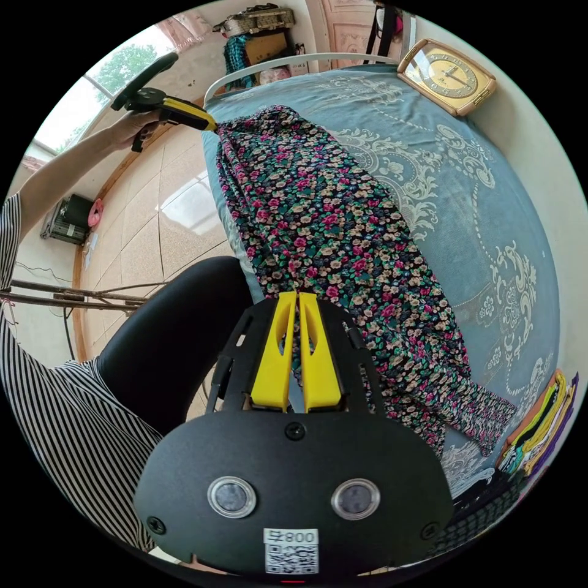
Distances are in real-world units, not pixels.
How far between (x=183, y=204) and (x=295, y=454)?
70.57 inches

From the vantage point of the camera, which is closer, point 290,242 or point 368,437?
point 368,437

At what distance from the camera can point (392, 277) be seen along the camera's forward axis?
282 mm

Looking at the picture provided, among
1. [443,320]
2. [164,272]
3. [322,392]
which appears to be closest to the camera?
[322,392]

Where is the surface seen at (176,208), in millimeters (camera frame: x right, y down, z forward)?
(-1093, -829, 1219)

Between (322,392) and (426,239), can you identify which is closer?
(322,392)

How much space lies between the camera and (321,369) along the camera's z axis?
0.070 m

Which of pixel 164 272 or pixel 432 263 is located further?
pixel 164 272

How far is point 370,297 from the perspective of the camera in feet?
0.929

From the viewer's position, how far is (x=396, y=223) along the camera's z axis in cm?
27.8

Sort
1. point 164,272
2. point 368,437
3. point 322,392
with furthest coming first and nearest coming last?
point 164,272 → point 322,392 → point 368,437

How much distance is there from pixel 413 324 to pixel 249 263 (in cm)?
31.9

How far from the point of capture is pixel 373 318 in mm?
279

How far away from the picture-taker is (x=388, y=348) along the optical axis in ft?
0.867

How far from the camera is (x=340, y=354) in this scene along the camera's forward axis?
0.076 metres

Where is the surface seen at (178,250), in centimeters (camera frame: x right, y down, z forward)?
(-95.3, -39.3, 117.1)

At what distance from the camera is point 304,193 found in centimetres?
30.8

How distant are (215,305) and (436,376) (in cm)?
43.2

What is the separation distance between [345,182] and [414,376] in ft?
1.292

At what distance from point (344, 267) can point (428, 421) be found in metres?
0.371

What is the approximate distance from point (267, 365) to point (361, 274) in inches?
10.36

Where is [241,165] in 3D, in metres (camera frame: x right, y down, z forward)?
(-0.128, -0.312, 0.319)

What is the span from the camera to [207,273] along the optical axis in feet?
0.929
